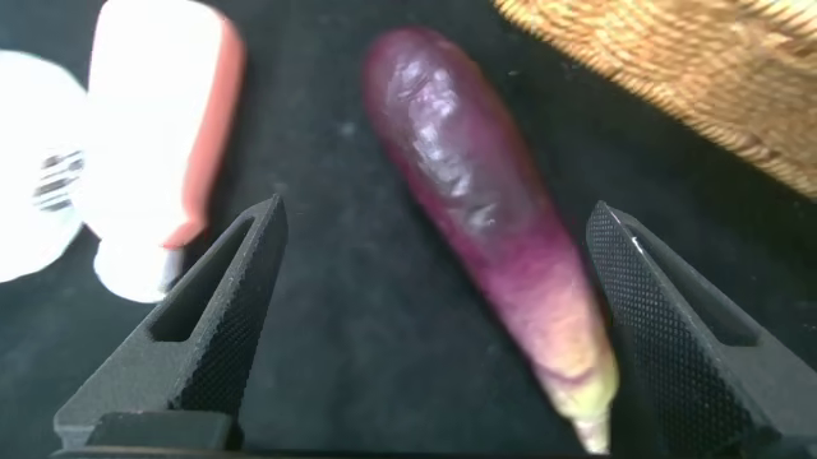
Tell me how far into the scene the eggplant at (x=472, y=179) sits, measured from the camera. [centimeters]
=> Around 12.8 cm.
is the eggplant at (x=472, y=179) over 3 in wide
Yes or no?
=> No.
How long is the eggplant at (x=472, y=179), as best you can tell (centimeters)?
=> It comes to about 14.9 cm.
